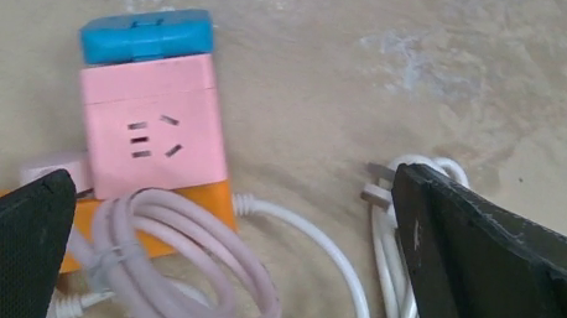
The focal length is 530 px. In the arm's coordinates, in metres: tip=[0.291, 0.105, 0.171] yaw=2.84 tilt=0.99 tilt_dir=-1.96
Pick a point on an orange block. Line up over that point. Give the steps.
Orange block: at (213, 194)
Going straight down, the gripper lands at: (223, 168)
Error right in the image ~ -0.004 m
Error up in the image ~ -0.012 m
Image right, in the arm's axes = (cos(yaw), sin(yaw)) = (cos(2.84), sin(2.84)) = (-0.955, 0.297)
Image up, in the arm's axes = (-sin(yaw), cos(yaw)) = (-0.297, -0.955)
Move = error right * image right + error up * image up = -0.004 * (-0.955, 0.297) + (-0.012) * (-0.297, -0.955) = (0.007, 0.010) m
Goal = tip + move = (0.291, 0.105) + (0.007, 0.010) = (0.298, 0.115) m
Length of the move = sqrt(0.007**2 + 0.010**2) = 0.012 m
Lined up already (within 0.02 m)? 0.012 < 0.02, so yes
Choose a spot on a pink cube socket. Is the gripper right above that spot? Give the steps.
Pink cube socket: at (151, 99)
Going straight down, the gripper lands at: (223, 168)
Error right in the image ~ -0.031 m
Error up in the image ~ 0.030 m
Image right, in the arm's axes = (cos(yaw), sin(yaw)) = (cos(2.84), sin(2.84)) = (-0.955, 0.297)
Image up, in the arm's axes = (-sin(yaw), cos(yaw)) = (-0.297, -0.955)
Move = error right * image right + error up * image up = -0.031 * (-0.955, 0.297) + 0.030 * (-0.297, -0.955) = (0.021, -0.038) m
Goal = tip + move = (0.291, 0.105) + (0.021, -0.038) = (0.312, 0.067) m
Length of the move = sqrt(0.021**2 + (-0.038)**2) = 0.043 m
Lined up (within 0.02 m)? 0.043 >= 0.02, so no
